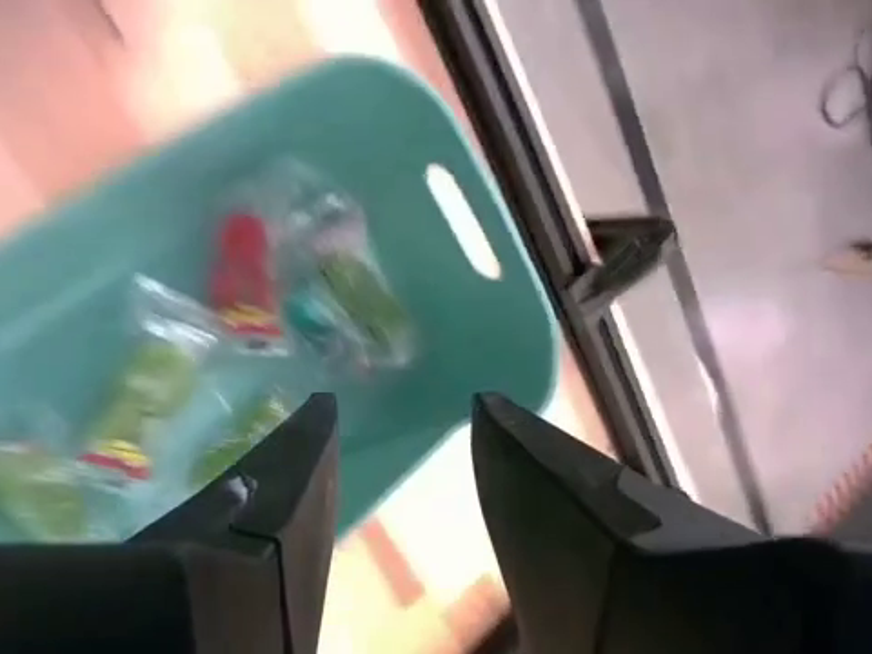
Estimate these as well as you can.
Prompt: Estimate the straight-line distance from the gripper tips to the teal bin at <386, 164>. (Unit: centimetres)
Response: 13.5

